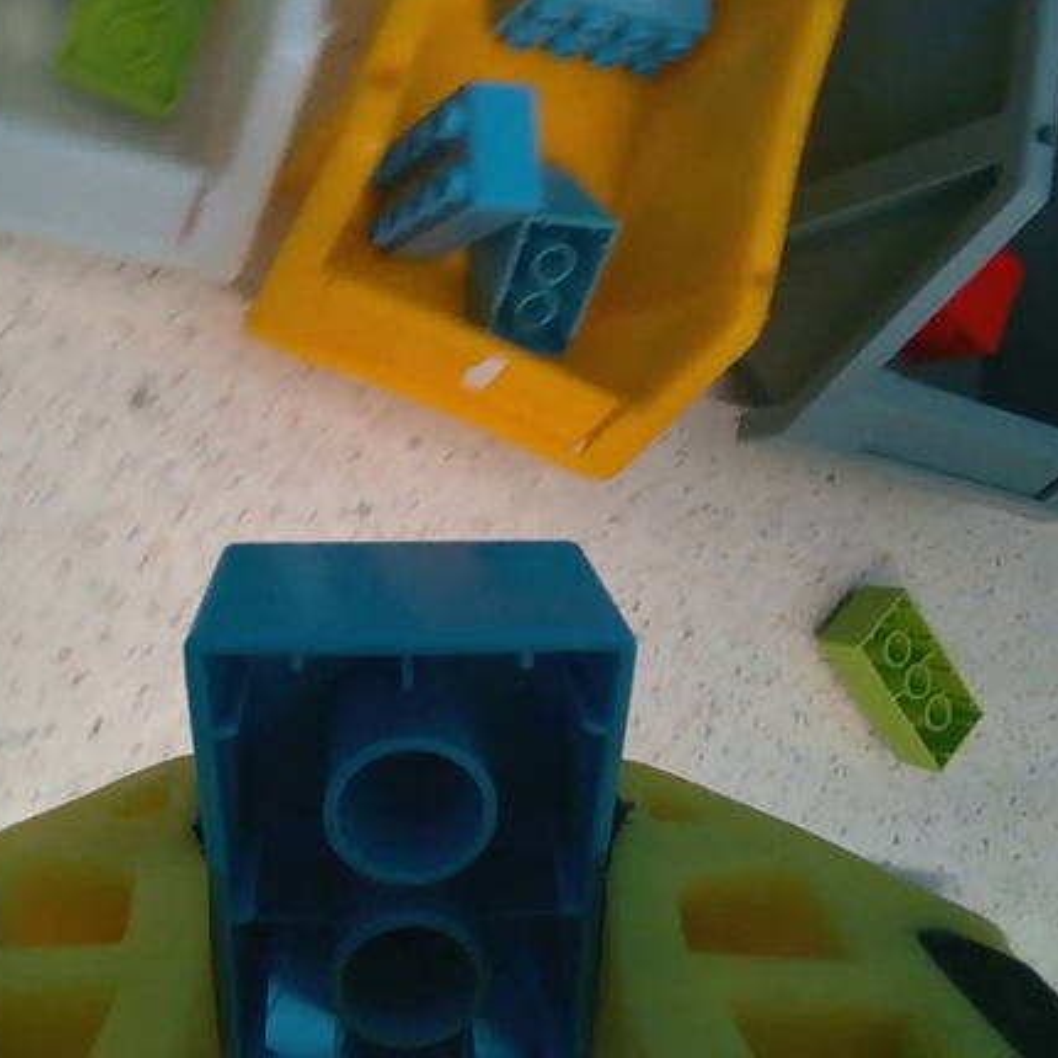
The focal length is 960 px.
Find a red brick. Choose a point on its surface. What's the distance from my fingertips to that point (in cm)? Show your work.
Where the fingertips would meet: at (408, 818), depth: about 9.3 cm
Red brick: at (970, 316), depth: about 34.3 cm
Forward = object depth - fingertip depth = 34.3 - 9.3 = 25.0 cm
Right of the fingertips: about 20.6 cm
Down from the fingertips: about -8.8 cm
Straight-line distance = sqrt(forward^2 + right^2 + down^2) = sqrt(25.0^2 + 20.6^2 + (-8.8)^2) = 33.6 cm
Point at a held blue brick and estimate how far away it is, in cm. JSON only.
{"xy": [412, 692], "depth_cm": 7.2}
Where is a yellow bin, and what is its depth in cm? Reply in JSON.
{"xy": [419, 355], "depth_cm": 25.8}
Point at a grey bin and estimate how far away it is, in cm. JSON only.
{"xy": [938, 434], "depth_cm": 30.5}
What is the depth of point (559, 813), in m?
0.08
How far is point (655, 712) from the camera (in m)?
0.33
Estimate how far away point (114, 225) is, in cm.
23.1
